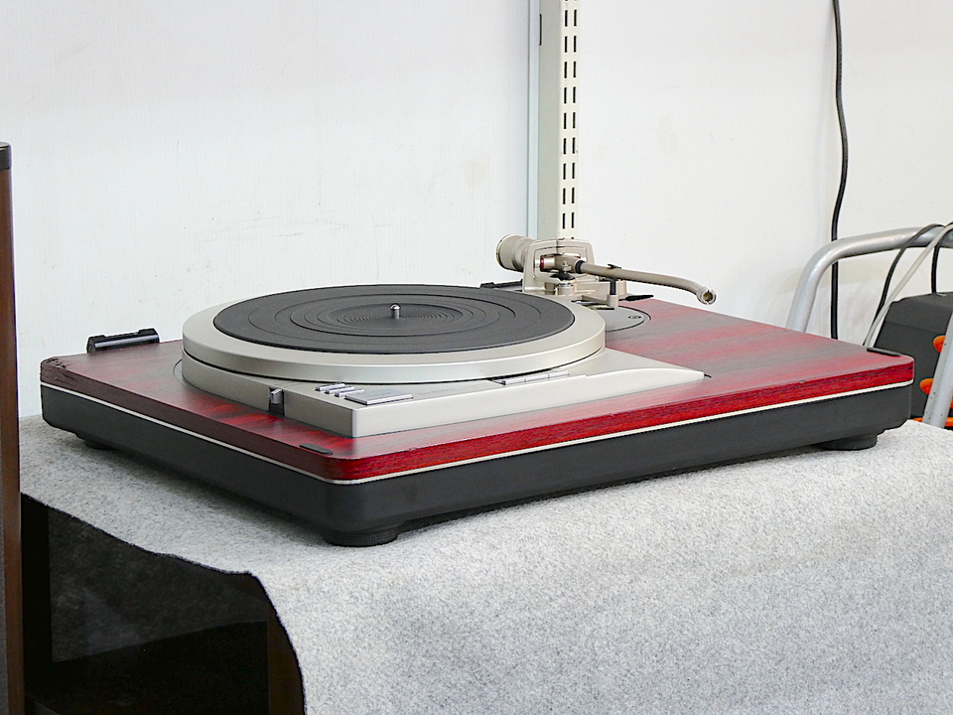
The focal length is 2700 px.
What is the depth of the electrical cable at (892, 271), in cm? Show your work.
Endpoints: (942, 224), (875, 317)
Actual size ~ 11.5 cm
Size in pixels = sqrt((942 - 875)**2 + (317 - 224)**2) = 115 px
Distance from the camera = focal length * actual size / size in pixels = 2700 * 11.5 / 115 = 270.0 cm
